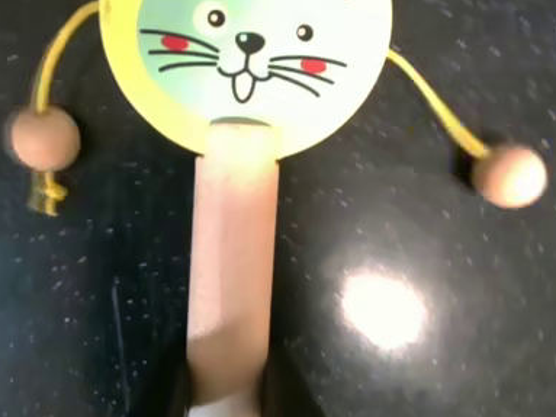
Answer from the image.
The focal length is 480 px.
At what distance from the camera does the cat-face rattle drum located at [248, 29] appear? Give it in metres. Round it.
0.08 m
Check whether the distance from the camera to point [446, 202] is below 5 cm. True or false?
false
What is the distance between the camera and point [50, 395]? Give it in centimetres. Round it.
10 cm
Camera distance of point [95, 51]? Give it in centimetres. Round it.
9 cm
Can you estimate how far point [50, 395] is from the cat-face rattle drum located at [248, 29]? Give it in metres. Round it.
0.08 m
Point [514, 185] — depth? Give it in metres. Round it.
0.09 m
